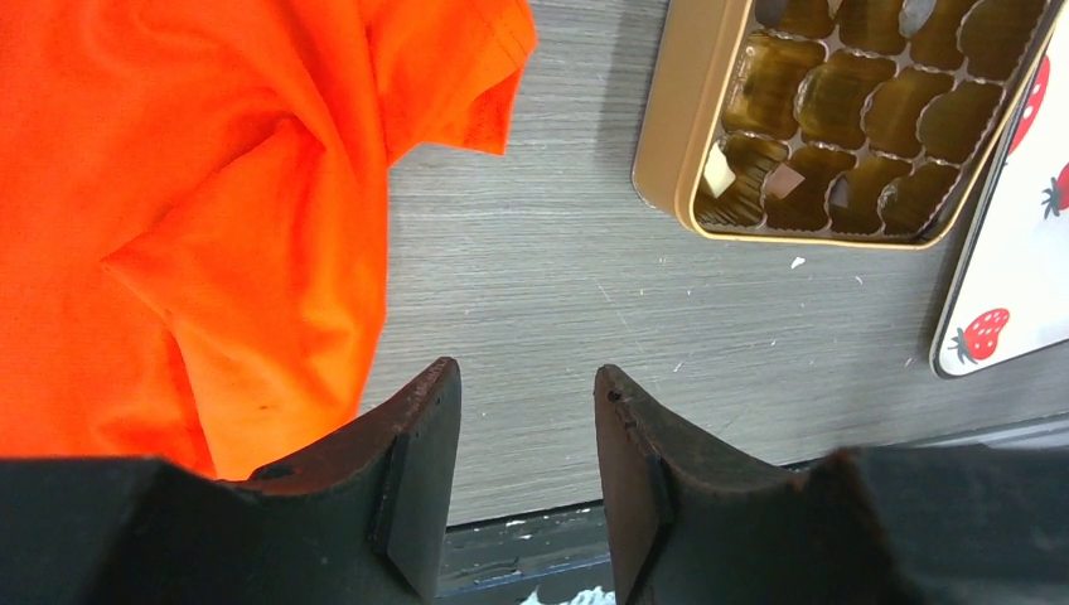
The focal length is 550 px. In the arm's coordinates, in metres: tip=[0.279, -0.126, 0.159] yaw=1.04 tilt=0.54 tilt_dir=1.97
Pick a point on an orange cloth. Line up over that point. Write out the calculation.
Orange cloth: pixel (209, 120)
Where the gripper would land: (432, 222)
Gap right in the image ≈ -0.085 m
Gap up in the image ≈ 0.056 m
Image right, in the arm's axes = (cos(yaw), sin(yaw)) = (cos(1.04), sin(1.04)) = (0.506, 0.862)
Image up, in the arm's axes = (-sin(yaw), cos(yaw)) = (-0.862, 0.506)
Move = gap right × image right + gap up × image up = -0.085 × (0.506, 0.862) + 0.056 × (-0.862, 0.506) = (-0.091, -0.045) m
Goal = tip + move = (0.279, -0.126) + (-0.091, -0.045) = (0.188, -0.171) m
Length of the move = √((-0.091)² + (-0.045)²) = 0.102 m
Lined up to begin with (within 0.02 m)? 0.102 ≥ 0.02, so no
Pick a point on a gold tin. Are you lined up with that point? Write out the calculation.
Gold tin: pixel (859, 93)
Where the gripper would land: (432, 222)
Gap right in the image ≈ 0.199 m
Gap up in the image ≈ 0.060 m
Image right, in the arm's axes = (cos(yaw), sin(yaw)) = (cos(1.04), sin(1.04)) = (0.506, 0.862)
Image up, in the arm's axes = (-sin(yaw), cos(yaw)) = (-0.862, 0.506)
Move = gap right × image right + gap up × image up = 0.199 × (0.506, 0.862) + 0.060 × (-0.862, 0.506) = (0.049, 0.202) m
Goal = tip + move = (0.279, -0.126) + (0.049, 0.202) = (0.328, 0.076) m
Length of the move = √(0.049² + 0.202²) = 0.208 m
Lined up (within 0.02 m)? 0.208 ≥ 0.02, so no
